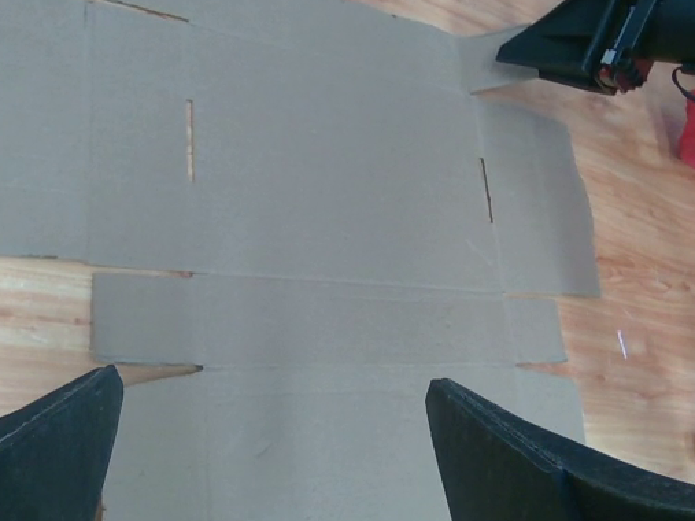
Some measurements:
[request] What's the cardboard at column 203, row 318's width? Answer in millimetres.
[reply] Around 55 millimetres, I'd say.
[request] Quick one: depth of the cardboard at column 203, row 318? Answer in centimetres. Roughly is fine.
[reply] It's roughly 33 centimetres from the lens.
